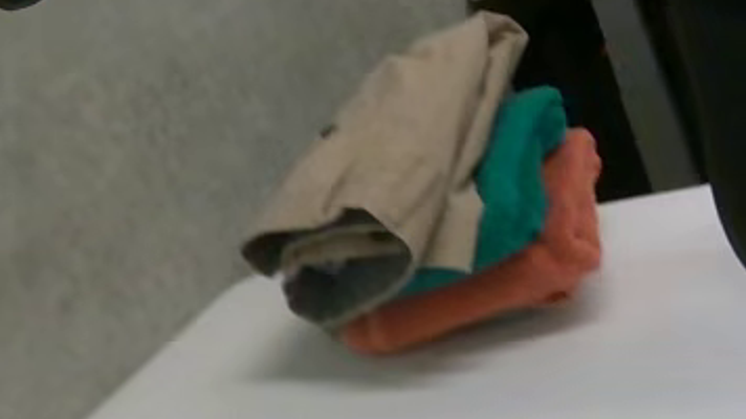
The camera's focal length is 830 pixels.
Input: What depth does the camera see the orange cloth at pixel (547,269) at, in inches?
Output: 22.2 inches
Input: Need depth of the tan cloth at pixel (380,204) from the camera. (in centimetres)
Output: 52.6 centimetres
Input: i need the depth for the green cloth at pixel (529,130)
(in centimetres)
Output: 58.6 centimetres
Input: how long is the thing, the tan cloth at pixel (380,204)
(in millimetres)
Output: 271 millimetres
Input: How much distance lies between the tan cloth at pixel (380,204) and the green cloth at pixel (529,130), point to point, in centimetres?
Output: 13.5 centimetres
